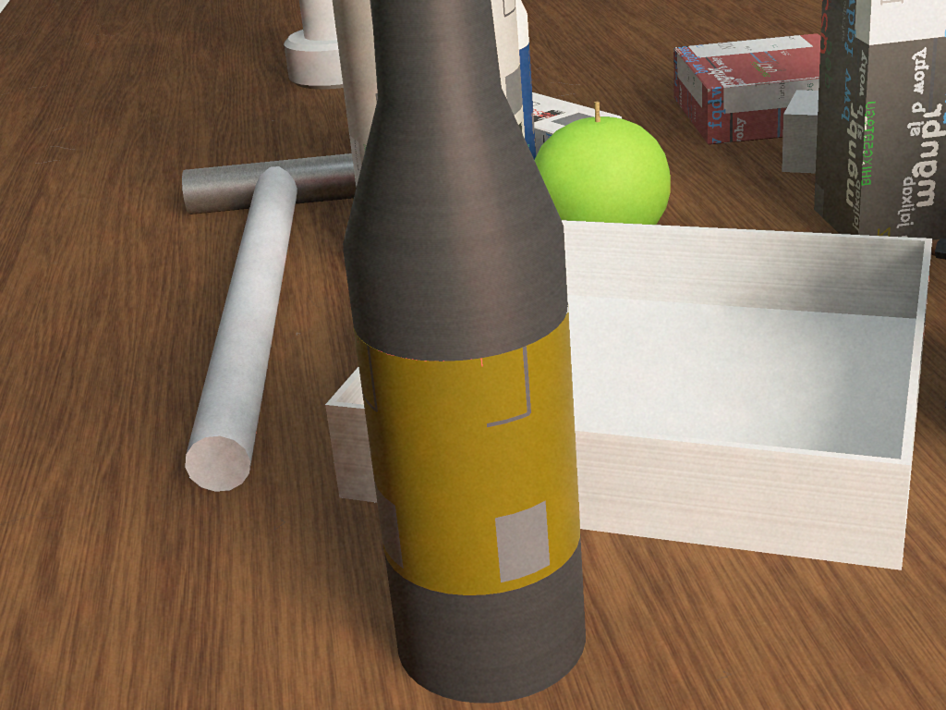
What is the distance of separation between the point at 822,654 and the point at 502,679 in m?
0.10

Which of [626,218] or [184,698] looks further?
[626,218]

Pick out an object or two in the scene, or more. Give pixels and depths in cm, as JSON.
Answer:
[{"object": "hammer", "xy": [249, 299], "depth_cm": 60.7}]

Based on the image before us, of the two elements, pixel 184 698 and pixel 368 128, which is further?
pixel 368 128

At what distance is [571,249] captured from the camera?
624 millimetres

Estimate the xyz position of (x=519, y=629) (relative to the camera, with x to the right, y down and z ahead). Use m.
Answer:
(0.014, 0.079, 0.379)

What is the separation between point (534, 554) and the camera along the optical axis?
0.37 metres

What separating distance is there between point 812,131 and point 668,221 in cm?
11.2

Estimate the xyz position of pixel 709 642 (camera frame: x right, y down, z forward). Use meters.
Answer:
(0.073, 0.089, 0.406)

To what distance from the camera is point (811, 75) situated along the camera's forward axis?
2.683 feet

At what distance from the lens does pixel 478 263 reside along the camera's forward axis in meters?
0.33

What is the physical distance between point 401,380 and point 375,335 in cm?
1.4

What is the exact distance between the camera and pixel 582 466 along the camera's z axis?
0.45 meters

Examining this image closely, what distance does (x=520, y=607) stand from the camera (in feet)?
1.23

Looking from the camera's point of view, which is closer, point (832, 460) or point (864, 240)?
point (832, 460)

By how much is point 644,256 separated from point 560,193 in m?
0.07

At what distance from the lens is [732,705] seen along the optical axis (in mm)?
380

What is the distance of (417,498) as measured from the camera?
1.186 ft
